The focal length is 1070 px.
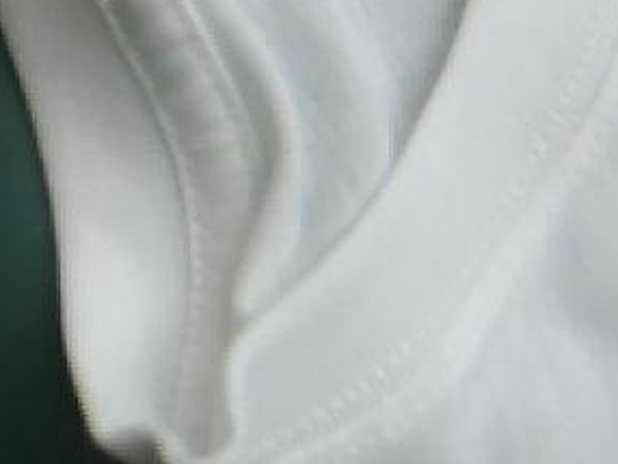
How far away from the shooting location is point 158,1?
0.126 m

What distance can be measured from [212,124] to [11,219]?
1.03 inches

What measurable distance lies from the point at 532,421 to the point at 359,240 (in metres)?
0.031

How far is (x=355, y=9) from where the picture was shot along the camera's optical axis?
13.6 centimetres

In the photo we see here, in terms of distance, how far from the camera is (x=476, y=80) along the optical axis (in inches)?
5.49

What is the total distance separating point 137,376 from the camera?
122 millimetres

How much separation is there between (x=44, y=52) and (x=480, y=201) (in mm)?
57

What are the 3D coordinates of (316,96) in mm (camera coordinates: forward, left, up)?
(133, -1, 17)

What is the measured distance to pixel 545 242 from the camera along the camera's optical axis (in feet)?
0.459

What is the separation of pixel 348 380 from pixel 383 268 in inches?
0.57

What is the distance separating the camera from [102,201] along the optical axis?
12.4 centimetres

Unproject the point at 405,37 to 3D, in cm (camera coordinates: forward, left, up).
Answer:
(13.8, -1.2, 2.4)

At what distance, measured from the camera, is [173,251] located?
126 mm

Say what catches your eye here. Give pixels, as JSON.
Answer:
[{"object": "neck band", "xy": [539, 180]}]

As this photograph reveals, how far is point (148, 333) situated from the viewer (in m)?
0.124
